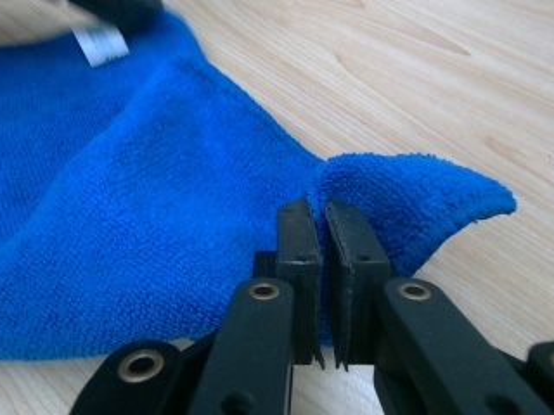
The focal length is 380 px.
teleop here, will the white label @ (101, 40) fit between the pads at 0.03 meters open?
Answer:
Yes.
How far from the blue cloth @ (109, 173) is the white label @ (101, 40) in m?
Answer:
0.089
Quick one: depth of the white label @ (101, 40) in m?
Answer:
0.196
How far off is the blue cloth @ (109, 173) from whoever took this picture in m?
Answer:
0.152
